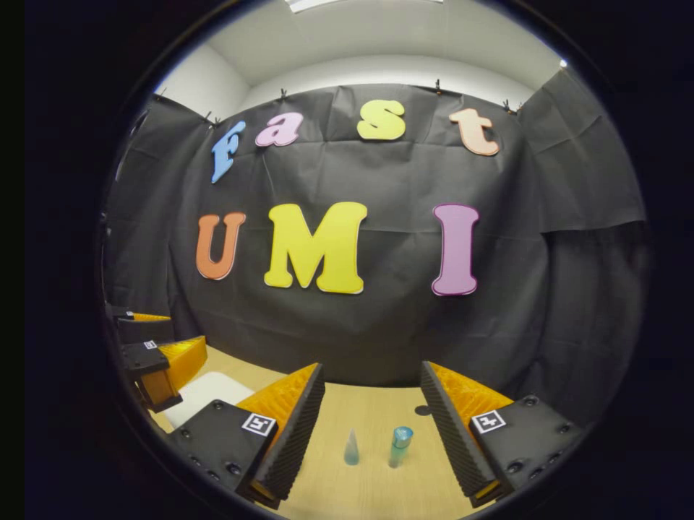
distance from camera to point (398,451)? Measure in millimetres. -> 307
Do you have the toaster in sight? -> No.
Find a teal tube and give the pixel. -> (400,445)
At which pixel can you see the black cloth wall, and how far away, in millimetres? -> (371,332), 713 mm
